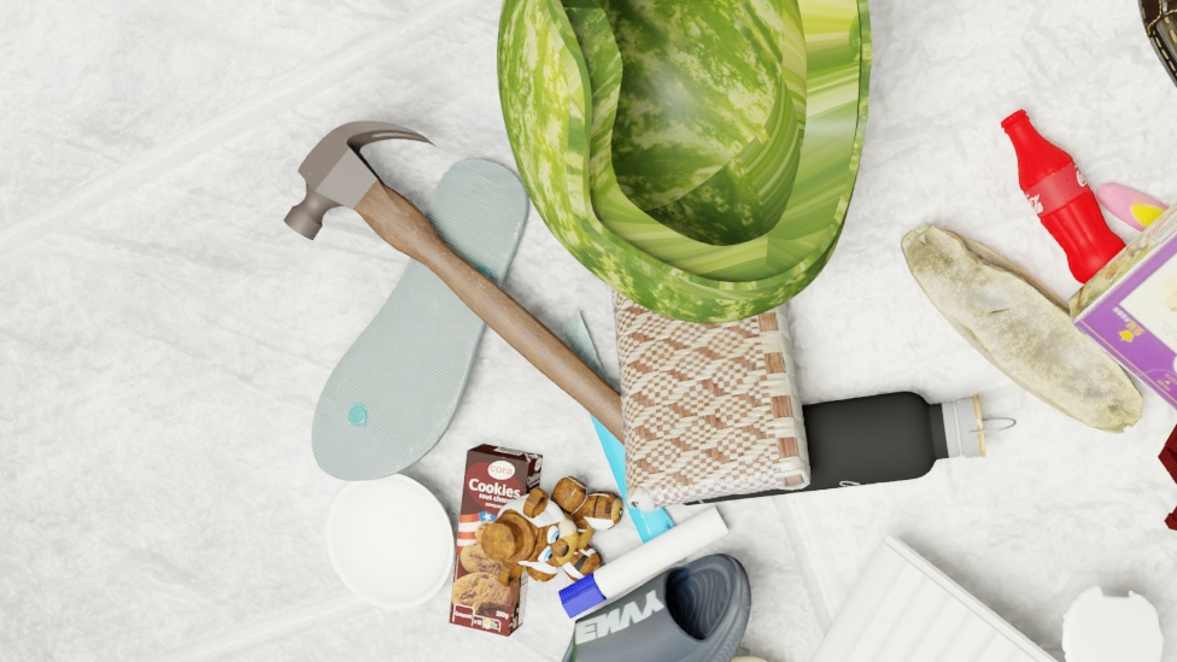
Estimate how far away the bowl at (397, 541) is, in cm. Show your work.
Edges: (393, 475), (393, 610)
Physical size parallel to the image plane ≈ 10.8 cm
Apparent size = 610 - 475 = 135 px
Focal length ≈ 1110 px
Distance from the camera = focal length * physical size / apparent size = 1110 * 10.8 / 135 = 88.8 cm
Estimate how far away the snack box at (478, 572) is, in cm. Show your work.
Edges: (506, 448), (480, 630)
Physical size parallel to the image plane ≈ 14.4 cm
Apparent size = sqrt((506 - 480)^2 + (630 - 448)^2) = 184 px
Distance from the camera = focal length * physical size / apparent size = 1110 * 14.4 / 184 = 86.9 cm
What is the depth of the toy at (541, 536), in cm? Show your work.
Edges: (482, 526), (614, 526)
Physical size parallel to the image plane ≈ 9.7 cm
Apparent size = 614 - 482 = 132 px
Distance from the camera = focal length * physical size / apparent size = 1110 * 9.7 / 132 = 81.6 cm
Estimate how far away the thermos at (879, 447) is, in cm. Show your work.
Edges: (805, 441), (986, 420)
Physical size parallel to the image plane ≈ 12.7 cm
Apparent size = sqrt((986 - 805)^2 + (441 - 420)^2) = 182 px
Distance from the camera = focal length * physical size / apparent size = 1110 * 12.7 / 182 = 77.5 cm
